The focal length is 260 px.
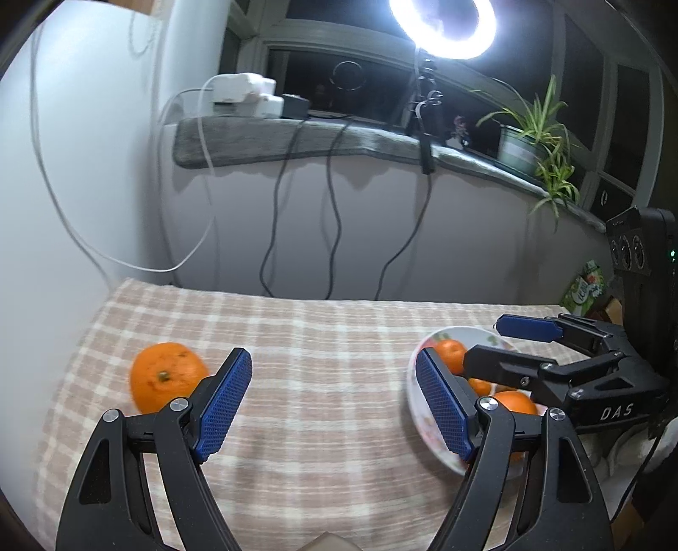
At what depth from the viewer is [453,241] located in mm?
494

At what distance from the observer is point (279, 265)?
1.619 ft

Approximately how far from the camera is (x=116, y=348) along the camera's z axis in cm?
19.9

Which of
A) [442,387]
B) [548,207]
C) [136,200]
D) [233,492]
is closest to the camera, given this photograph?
[442,387]

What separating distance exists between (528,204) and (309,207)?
1.572 feet

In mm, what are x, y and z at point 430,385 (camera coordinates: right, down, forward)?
(40, 43, 97)

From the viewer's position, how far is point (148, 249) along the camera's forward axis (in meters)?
0.369

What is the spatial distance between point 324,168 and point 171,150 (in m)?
0.261

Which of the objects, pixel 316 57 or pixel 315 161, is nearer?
pixel 315 161

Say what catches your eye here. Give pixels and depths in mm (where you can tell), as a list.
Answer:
- ring light (443,24)
- checked tablecloth (318,339): 268 mm
- potted plant (529,140): 401 mm
- grey sill (297,140): 349 mm
- plate (417,406): 185 mm
- green carton (586,288)

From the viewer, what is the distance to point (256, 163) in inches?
14.53

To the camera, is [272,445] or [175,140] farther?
[175,140]

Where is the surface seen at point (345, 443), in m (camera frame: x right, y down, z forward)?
(0.009, 0.133, 0.183)

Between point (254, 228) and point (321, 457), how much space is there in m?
0.379

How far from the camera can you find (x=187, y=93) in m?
0.335

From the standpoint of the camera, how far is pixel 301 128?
340 mm

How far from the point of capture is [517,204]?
447 mm
